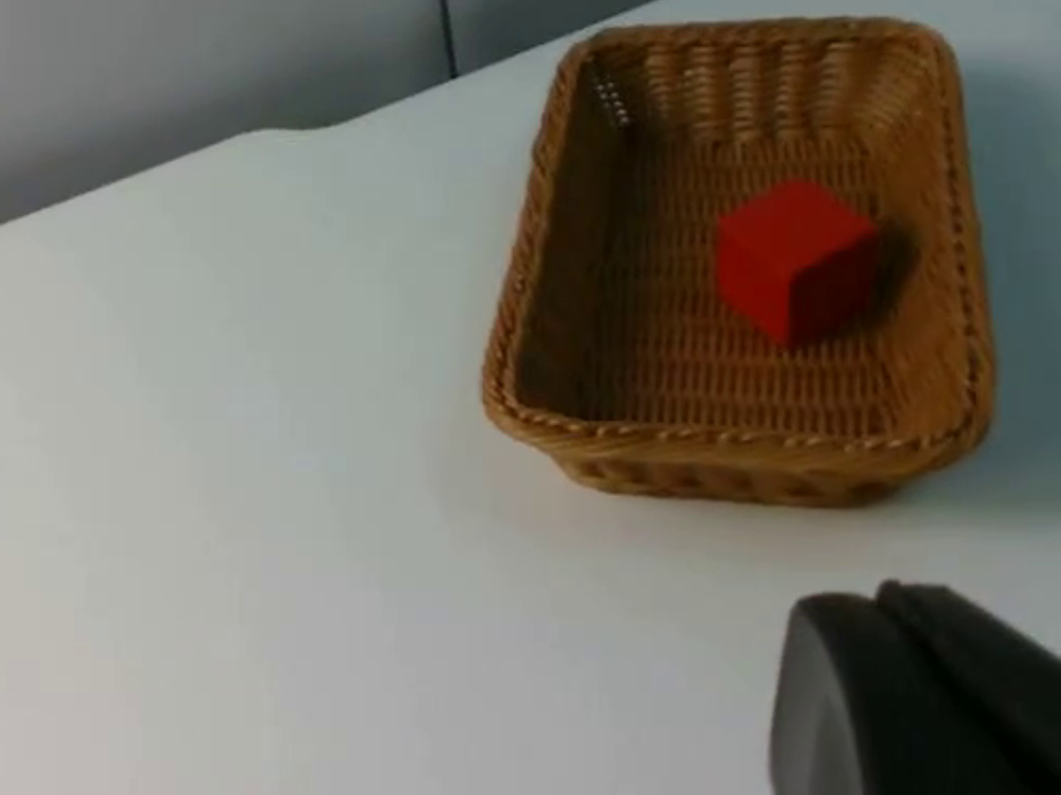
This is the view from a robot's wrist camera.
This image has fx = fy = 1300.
[request] Going by the picture, should the cube seen at (789, 258) be shifted right or left to make it more off-centre?
A: left B: right
[reply] B
[request] With only a small cloth at hand, which would be easier to cover completely, the cube seen at (789, 258) or the basket seen at (553, 179)?
A: the basket B: the cube
[reply] B
[request] Would the claim that the cube seen at (789, 258) is smaller than the basket seen at (553, 179) be incorrect for the real objects?
A: no B: yes
[reply] A
